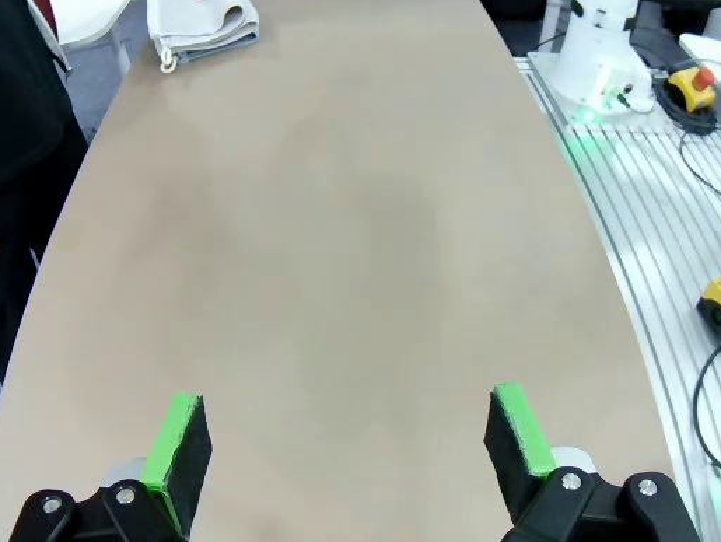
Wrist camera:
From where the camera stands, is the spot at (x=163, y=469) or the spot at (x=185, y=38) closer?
spot at (x=163, y=469)
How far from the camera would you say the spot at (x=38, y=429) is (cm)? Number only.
37.4
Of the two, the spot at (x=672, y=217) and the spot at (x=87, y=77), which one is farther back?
spot at (x=87, y=77)
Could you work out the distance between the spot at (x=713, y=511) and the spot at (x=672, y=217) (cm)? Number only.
45.1
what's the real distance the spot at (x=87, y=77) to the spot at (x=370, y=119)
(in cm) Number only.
245.9
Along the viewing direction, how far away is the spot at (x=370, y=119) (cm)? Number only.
60.6
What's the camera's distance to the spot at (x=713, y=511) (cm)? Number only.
43.0
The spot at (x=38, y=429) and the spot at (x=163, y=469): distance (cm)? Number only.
38.0
